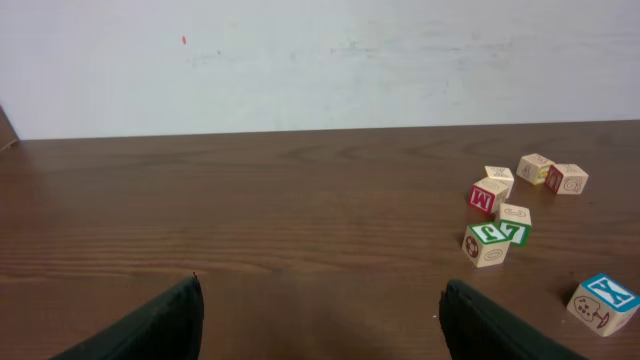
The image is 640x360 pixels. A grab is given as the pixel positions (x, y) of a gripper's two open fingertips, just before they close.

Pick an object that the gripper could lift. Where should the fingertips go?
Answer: [[461, 233], [500, 270]]

